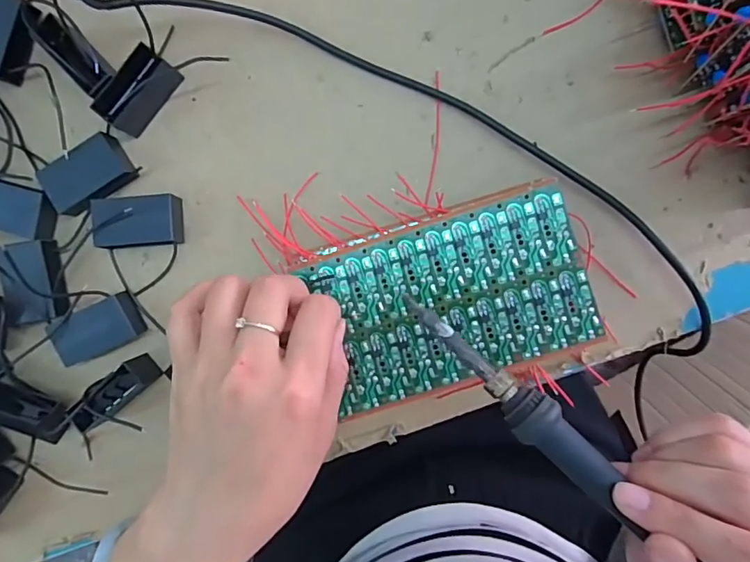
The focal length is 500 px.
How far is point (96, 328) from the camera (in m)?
0.297
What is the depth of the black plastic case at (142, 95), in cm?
29.6
